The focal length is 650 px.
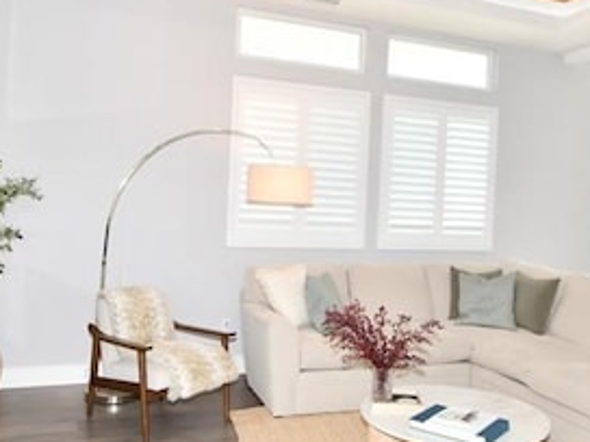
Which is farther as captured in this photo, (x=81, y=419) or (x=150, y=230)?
(x=150, y=230)

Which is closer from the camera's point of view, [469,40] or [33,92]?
[33,92]

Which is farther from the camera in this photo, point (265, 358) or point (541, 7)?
point (541, 7)

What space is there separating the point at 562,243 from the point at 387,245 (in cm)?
216

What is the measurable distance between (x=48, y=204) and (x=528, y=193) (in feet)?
14.8

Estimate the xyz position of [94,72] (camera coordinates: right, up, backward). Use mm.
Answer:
(-1492, 1112, -5061)

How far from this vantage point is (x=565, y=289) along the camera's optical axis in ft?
16.0

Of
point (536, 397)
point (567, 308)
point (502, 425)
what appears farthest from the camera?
point (567, 308)

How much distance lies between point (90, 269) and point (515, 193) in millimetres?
4112

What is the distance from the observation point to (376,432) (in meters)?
3.16

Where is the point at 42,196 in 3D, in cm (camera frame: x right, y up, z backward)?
(-183, 18, -493)

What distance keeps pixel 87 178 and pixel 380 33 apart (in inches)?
112

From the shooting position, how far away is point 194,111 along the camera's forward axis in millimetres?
5326

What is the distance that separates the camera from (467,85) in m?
6.28

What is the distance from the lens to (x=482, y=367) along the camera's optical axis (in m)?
4.49

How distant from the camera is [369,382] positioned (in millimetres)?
4481

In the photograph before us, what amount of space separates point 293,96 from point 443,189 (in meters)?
1.72

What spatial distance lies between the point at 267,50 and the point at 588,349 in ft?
11.4

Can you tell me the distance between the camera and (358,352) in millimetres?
3315

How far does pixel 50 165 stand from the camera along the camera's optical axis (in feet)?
16.3

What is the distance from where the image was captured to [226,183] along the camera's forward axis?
17.8 ft

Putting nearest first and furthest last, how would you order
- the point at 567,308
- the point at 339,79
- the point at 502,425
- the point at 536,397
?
the point at 502,425
the point at 536,397
the point at 567,308
the point at 339,79

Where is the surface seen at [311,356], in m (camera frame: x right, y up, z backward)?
(0.12, -0.91, -4.32)
